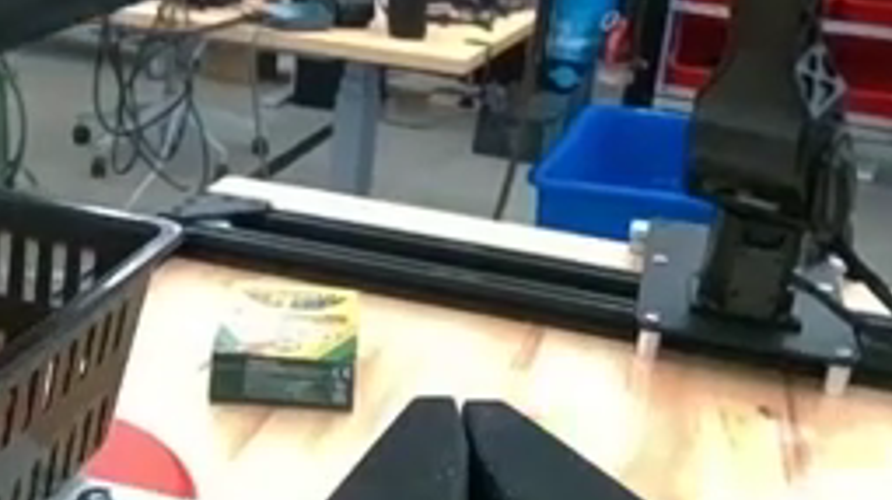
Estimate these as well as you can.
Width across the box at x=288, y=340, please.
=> 7 centimetres
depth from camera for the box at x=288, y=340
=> 58 centimetres
